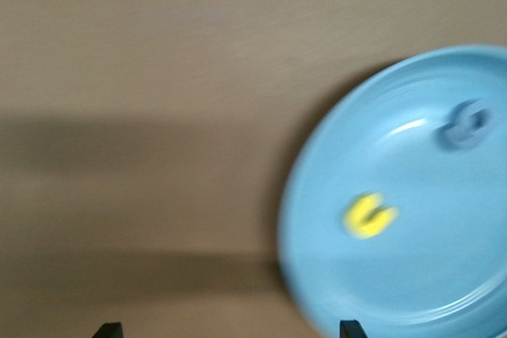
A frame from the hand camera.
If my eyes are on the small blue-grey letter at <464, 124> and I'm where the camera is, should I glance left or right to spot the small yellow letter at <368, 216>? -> left
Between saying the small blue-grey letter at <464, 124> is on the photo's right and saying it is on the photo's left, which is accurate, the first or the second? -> the first
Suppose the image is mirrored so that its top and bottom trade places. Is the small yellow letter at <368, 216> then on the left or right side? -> right
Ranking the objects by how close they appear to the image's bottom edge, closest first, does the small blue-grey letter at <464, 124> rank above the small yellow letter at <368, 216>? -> no
